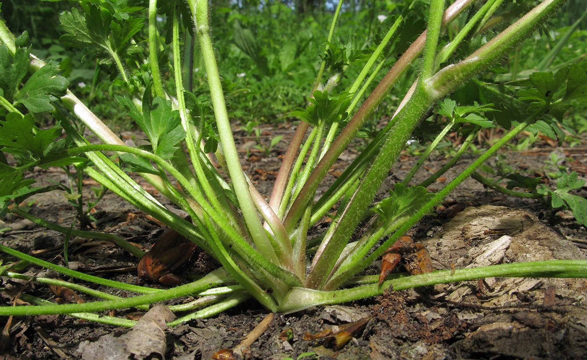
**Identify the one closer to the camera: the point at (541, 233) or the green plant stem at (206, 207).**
the green plant stem at (206, 207)

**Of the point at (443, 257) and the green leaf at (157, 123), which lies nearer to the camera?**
the green leaf at (157, 123)

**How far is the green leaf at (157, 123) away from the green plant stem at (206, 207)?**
0.044 m

